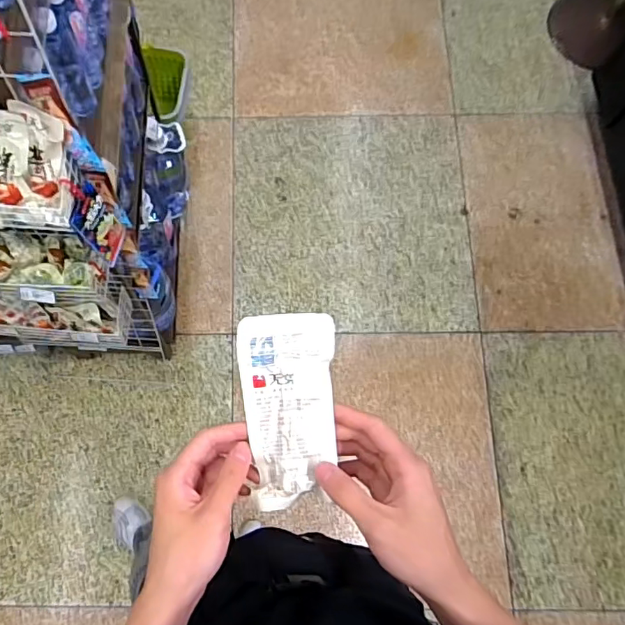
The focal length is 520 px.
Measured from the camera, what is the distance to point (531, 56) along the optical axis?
2.166 m

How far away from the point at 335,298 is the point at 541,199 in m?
0.791

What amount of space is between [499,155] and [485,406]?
0.891m

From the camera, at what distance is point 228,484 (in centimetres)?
38.8

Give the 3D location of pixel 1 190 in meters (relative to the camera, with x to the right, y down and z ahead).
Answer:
(-0.403, -0.157, 0.649)

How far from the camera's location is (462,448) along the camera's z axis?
1670 mm

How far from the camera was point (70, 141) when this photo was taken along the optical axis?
2.100 feet

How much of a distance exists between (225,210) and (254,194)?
0.116 metres

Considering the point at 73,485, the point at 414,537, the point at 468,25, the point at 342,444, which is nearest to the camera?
the point at 414,537

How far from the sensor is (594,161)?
203.7cm

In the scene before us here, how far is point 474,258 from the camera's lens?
191.1 centimetres

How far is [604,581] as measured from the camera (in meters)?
1.585

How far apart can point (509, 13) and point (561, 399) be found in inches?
55.90

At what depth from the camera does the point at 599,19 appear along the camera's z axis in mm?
2127

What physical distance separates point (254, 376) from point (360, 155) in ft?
5.587

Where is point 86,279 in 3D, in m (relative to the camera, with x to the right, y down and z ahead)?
(-0.381, -0.054, 0.847)

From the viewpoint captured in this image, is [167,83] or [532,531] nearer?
[532,531]

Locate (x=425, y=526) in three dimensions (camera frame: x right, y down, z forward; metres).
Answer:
(0.078, 0.153, 0.370)

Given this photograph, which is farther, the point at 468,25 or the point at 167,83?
the point at 468,25

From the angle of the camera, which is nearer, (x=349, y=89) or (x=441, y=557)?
(x=441, y=557)

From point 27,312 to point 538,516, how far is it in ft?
5.007

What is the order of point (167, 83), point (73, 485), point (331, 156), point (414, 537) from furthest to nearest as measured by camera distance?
point (331, 156) > point (167, 83) > point (73, 485) > point (414, 537)

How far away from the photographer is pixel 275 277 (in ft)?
5.884
